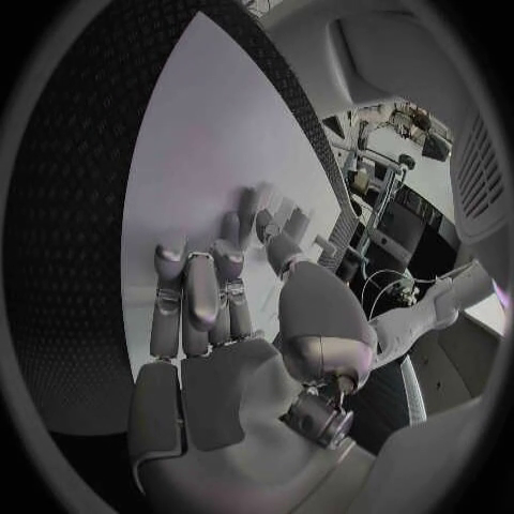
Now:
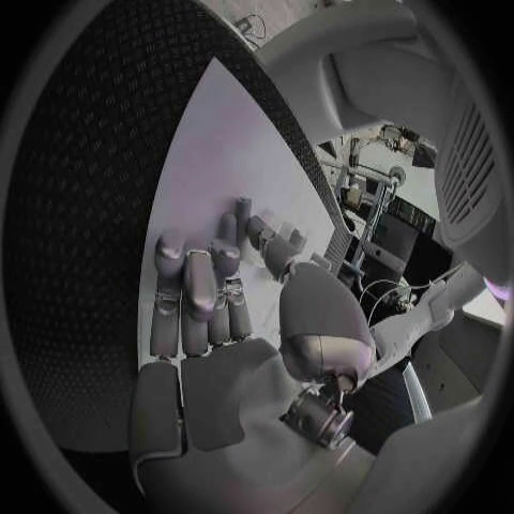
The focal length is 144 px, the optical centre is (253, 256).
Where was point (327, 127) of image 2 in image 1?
[336, 102]
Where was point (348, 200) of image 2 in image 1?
[355, 184]
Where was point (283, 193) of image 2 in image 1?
[285, 167]
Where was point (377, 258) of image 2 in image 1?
[382, 246]
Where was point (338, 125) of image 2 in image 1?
[348, 99]
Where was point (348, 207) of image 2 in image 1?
[355, 191]
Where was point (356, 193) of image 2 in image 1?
[363, 177]
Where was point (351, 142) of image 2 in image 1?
[360, 125]
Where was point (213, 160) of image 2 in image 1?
[201, 127]
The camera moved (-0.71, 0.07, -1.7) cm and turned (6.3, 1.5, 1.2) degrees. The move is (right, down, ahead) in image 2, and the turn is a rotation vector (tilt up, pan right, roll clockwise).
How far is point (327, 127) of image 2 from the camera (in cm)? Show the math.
Match in image 1: (336, 102)
Lens distortion: too large to triangulate
Depth ≈ 21.2 cm
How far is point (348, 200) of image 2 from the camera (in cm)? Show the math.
Match in image 1: (355, 184)
Lens distortion: too large to triangulate
Depth ≈ 101.7 cm
